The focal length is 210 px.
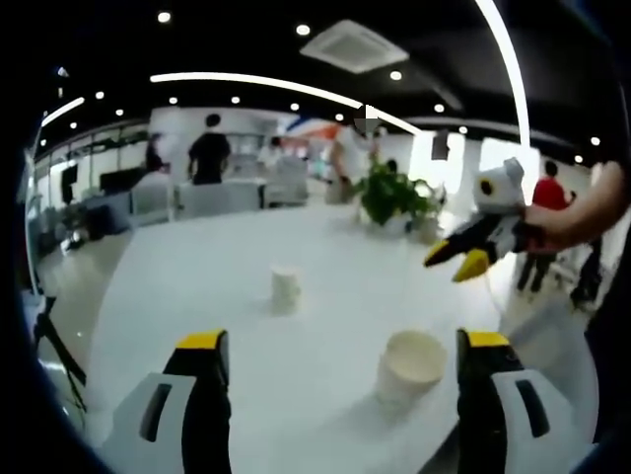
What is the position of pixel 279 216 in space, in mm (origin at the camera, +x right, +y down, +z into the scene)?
(-305, -142, 1089)

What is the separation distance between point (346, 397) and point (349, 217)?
103.6 centimetres

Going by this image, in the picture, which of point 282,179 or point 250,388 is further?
point 282,179

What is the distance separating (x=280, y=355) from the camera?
29.1 cm

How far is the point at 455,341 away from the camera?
13.19 inches

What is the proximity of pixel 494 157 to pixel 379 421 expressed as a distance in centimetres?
576.0

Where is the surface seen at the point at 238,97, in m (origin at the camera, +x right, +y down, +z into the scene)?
(-2.344, -3.465, 3.690)

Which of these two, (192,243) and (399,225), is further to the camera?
(399,225)

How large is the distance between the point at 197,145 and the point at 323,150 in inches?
162.32

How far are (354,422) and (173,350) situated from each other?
0.30m

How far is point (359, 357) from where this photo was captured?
304 millimetres

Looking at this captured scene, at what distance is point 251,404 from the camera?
19.9cm

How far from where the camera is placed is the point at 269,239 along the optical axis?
0.76 metres

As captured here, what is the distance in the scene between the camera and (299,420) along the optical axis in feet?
0.62

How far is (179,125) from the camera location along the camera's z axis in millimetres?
3185

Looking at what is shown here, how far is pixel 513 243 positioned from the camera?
0.676ft

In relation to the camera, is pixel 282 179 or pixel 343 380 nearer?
pixel 343 380

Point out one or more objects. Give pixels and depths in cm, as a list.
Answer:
- plant (392, 195): 78.9 cm
